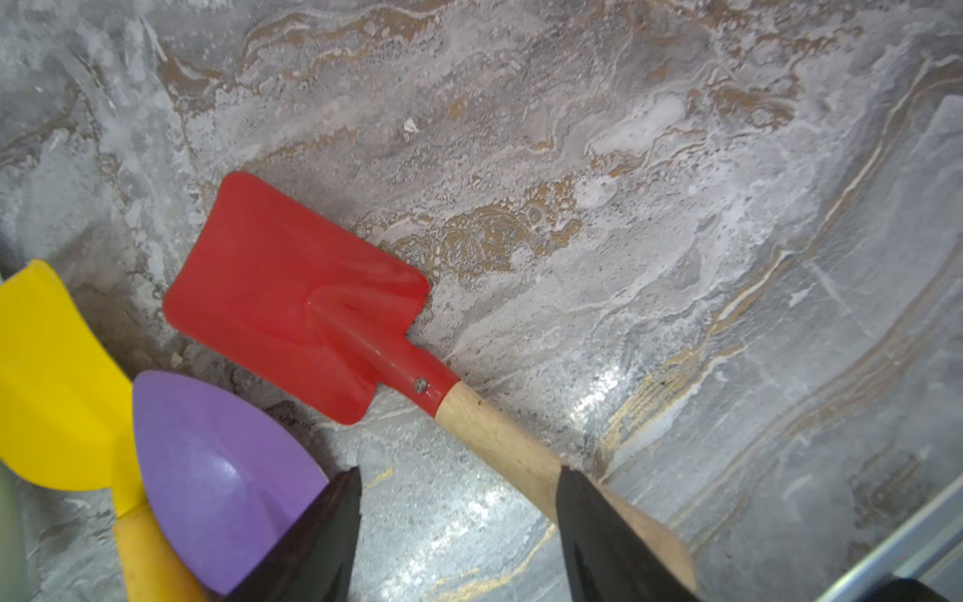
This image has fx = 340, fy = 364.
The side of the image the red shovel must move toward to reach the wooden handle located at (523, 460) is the right.
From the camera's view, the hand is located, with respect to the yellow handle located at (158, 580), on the right.
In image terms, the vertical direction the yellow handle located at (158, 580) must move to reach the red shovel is up.
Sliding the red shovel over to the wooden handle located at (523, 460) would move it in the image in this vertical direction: down.
